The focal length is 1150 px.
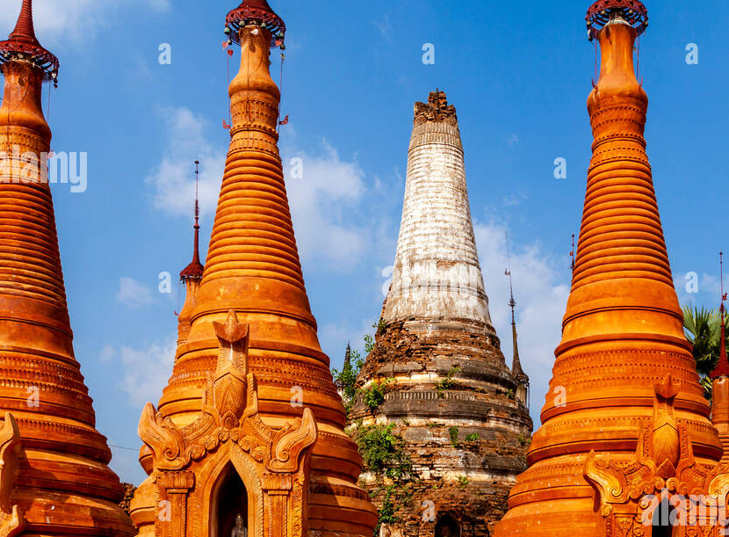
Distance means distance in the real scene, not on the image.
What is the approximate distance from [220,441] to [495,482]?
44.6 feet

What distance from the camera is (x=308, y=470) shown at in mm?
17276

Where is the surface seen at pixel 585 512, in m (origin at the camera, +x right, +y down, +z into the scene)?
(3.64, 4.03, 18.62)

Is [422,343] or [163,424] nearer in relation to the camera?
[163,424]

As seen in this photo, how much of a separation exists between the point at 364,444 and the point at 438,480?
2.21 metres

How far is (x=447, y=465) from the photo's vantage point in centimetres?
2884

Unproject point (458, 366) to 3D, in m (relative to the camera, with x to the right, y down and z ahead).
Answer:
(2.51, 2.62, 30.69)

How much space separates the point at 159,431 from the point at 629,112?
435 inches

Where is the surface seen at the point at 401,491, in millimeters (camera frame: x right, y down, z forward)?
(940, 5648, 28815)

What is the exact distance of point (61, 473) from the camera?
21.5 meters

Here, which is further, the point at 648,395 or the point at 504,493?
the point at 504,493

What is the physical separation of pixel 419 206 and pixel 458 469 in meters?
8.62

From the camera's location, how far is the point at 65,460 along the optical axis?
21.8 metres

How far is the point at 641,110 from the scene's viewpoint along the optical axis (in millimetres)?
22250

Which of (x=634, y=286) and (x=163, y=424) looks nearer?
(x=163, y=424)

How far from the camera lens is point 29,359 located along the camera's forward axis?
2253cm

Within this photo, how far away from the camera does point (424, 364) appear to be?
3085 cm

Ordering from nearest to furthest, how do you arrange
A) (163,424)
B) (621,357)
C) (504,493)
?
1. (163,424)
2. (621,357)
3. (504,493)

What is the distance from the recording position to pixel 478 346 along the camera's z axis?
104ft

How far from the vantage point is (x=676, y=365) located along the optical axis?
20280mm

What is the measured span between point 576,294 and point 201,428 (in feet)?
26.3

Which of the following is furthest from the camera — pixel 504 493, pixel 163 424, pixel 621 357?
pixel 504 493

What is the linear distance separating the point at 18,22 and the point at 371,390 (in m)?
12.8
